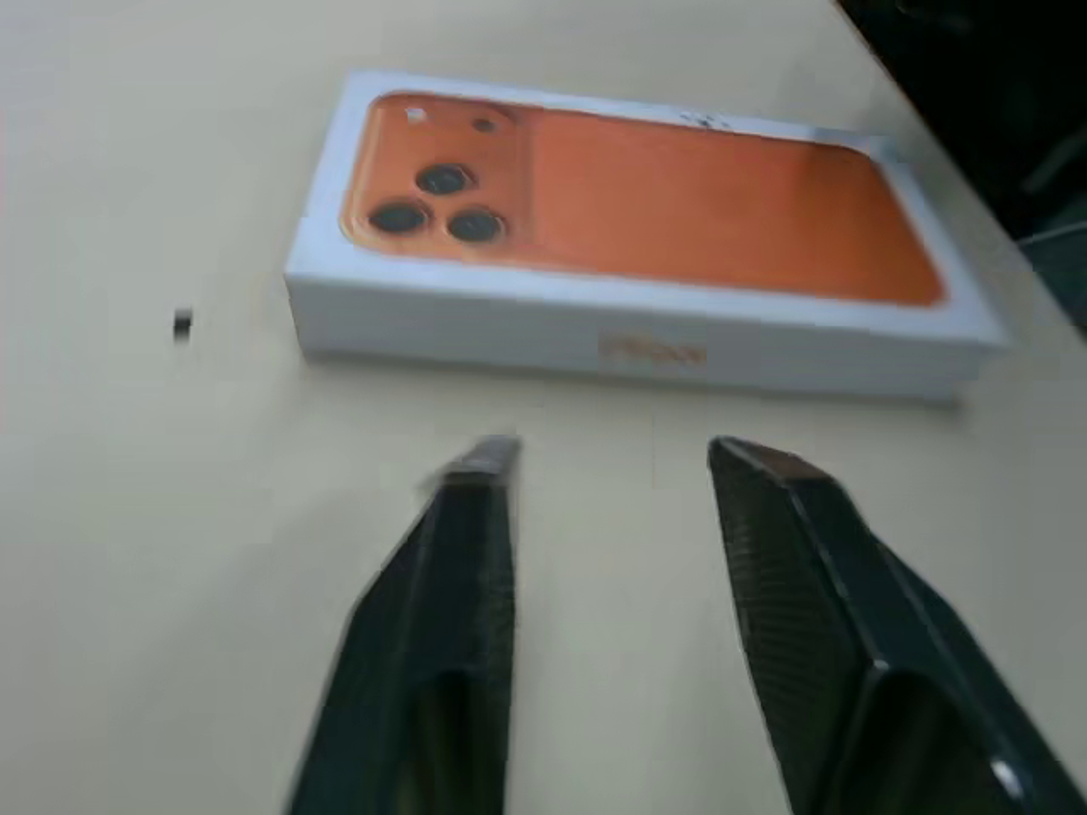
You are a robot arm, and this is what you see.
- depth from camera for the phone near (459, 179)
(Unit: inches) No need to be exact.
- 7 inches
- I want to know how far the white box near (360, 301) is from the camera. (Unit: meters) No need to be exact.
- 0.16 meters
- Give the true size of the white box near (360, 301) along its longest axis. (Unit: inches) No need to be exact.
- 7 inches
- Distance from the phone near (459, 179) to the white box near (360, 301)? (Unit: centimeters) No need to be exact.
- 5 centimeters
